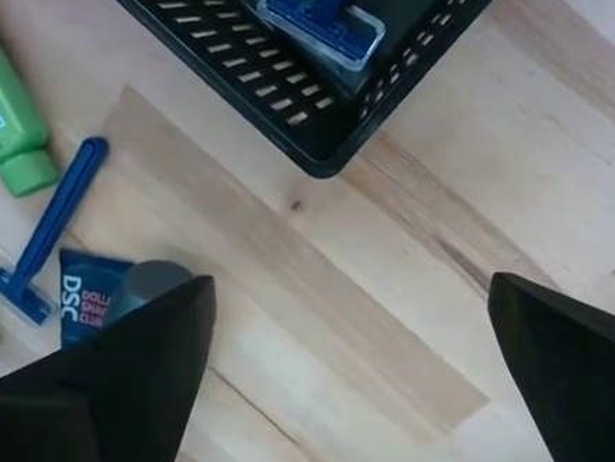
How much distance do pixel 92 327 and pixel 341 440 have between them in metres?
0.142

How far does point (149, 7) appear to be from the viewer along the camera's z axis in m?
0.138

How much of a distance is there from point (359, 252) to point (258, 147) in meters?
0.063

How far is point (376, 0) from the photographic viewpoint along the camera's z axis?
163 mm

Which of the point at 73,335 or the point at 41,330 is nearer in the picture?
the point at 73,335

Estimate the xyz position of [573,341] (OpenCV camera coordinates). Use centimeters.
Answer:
(4.9, 2.0, 8.3)

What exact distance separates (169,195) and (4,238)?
0.369 feet

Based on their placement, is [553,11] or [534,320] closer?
[534,320]

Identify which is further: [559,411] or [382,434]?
[382,434]

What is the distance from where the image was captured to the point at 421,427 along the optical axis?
0.725 ft

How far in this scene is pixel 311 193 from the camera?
0.198 metres

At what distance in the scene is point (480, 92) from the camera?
16.7 cm

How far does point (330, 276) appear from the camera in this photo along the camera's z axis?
0.209 m

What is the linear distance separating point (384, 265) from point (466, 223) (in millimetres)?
39

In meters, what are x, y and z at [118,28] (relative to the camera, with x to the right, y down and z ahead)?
(-0.082, -0.088, 0.199)

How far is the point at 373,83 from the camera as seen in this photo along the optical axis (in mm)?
169

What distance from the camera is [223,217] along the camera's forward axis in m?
0.215
